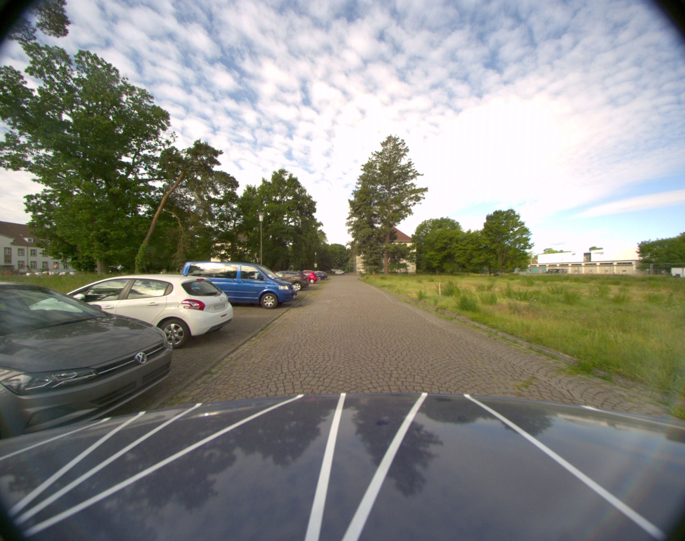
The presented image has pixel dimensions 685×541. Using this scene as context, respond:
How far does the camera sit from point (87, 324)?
3323mm

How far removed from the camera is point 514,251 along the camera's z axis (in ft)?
119

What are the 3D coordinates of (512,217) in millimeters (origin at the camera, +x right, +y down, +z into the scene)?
(26749, -8888, 38230)

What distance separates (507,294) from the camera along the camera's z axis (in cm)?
1157

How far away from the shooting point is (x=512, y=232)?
38096 mm

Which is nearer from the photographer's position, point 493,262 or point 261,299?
point 261,299

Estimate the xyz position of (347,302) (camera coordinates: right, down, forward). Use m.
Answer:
(0.18, 1.56, 12.65)

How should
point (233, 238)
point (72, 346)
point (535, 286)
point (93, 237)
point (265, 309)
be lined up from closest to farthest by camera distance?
point (72, 346)
point (265, 309)
point (535, 286)
point (93, 237)
point (233, 238)

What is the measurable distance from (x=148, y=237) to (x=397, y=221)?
41.9 metres

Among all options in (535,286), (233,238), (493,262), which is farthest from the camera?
(233,238)

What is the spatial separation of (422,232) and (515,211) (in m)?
35.3

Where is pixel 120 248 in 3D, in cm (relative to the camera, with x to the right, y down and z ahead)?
(-2922, -328, 3151)

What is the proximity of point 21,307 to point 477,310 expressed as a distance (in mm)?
10123

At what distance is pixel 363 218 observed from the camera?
52.9 meters

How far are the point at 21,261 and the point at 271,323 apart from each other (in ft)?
375

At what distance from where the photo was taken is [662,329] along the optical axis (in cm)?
652

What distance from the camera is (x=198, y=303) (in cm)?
511

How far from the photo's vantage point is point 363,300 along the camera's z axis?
1347 cm

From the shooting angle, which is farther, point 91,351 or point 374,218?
point 374,218

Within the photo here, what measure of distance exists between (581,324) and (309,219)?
6536 centimetres

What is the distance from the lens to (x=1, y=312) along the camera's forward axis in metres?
3.31

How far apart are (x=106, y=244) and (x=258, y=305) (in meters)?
34.4
